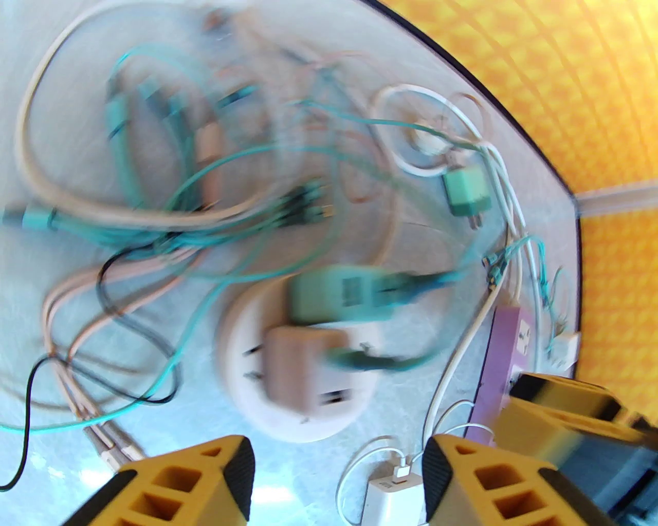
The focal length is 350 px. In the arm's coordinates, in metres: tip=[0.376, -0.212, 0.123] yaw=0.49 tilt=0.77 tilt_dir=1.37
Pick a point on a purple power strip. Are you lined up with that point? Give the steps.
Purple power strip: at (506, 334)
Where the gripper would land, going straight down: (205, 370)
Offset right in the picture ≈ 0.289 m
Offset up in the picture ≈ 0.004 m
Picture right, in the arm's axes = (cos(yaw), sin(yaw)) = (cos(0.49), sin(0.49)) = (0.882, 0.471)
Picture up, in the arm's axes = (-sin(yaw), cos(yaw)) = (-0.471, 0.882)
Move = offset right · picture right + offset up · picture up = 0.289 · (0.882, 0.471) + 0.004 · (-0.471, 0.882) = (0.253, 0.140) m
Target = tip + move = (0.376, -0.212) + (0.253, 0.140) = (0.629, -0.072) m
Distance to move = √(0.253² + 0.140²) = 0.289 m
Lined up (within 0.02 m)? 0.289 ≥ 0.02, so no
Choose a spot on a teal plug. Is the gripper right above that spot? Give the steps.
Teal plug: at (334, 298)
Where the gripper would land, going straight down: (205, 370)
Offset right in the picture ≈ 0.038 m
Offset up in the picture ≈ 0.041 m
Picture right, in the arm's axes = (cos(yaw), sin(yaw)) = (cos(0.49), sin(0.49)) = (0.882, 0.471)
Picture up, in the arm's axes = (-sin(yaw), cos(yaw)) = (-0.471, 0.882)
Move = offset right · picture right + offset up · picture up = 0.038 · (0.882, 0.471) + 0.041 · (-0.471, 0.882) = (0.014, 0.054) m
Target = tip + move = (0.376, -0.212) + (0.014, 0.054) = (0.390, -0.158) m
Distance to move = √(0.014² + 0.054²) = 0.056 m
Lined up (within 0.02 m)? 0.056 ≥ 0.02, so no
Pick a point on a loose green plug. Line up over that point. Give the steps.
Loose green plug: at (465, 192)
Where the gripper would land, going straight down: (205, 370)
Offset right in the picture ≈ 0.215 m
Offset up in the picture ≈ 0.139 m
Picture right, in the arm's axes = (cos(yaw), sin(yaw)) = (cos(0.49), sin(0.49)) = (0.882, 0.471)
Picture up, in the arm's axes = (-sin(yaw), cos(yaw)) = (-0.471, 0.882)
Move = offset right · picture right + offset up · picture up = 0.215 · (0.882, 0.471) + 0.139 · (-0.471, 0.882) = (0.124, 0.224) m
Target = tip + move = (0.376, -0.212) + (0.124, 0.224) = (0.500, 0.012) m
Distance to move = √(0.124² + 0.224²) = 0.256 m
Lined up to begin with (within 0.02 m)? 0.256 ≥ 0.02, so no
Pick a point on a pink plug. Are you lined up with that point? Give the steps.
Pink plug: at (303, 370)
Where the gripper would land, going straight down: (205, 370)
Offset right in the picture ≈ 0.024 m
Offset up in the picture ≈ 0.010 m
Picture right, in the arm's axes = (cos(yaw), sin(yaw)) = (cos(0.49), sin(0.49)) = (0.882, 0.471)
Picture up, in the arm's axes = (-sin(yaw), cos(yaw)) = (-0.471, 0.882)
Move = offset right · picture right + offset up · picture up = 0.024 · (0.882, 0.471) + 0.010 · (-0.471, 0.882) = (0.016, 0.020) m
Target = tip + move = (0.376, -0.212) + (0.016, 0.020) = (0.392, -0.192) m
Distance to move = √(0.016² + 0.020²) = 0.026 m
Lined up (within 0.02 m)? 0.026 ≥ 0.02, so no
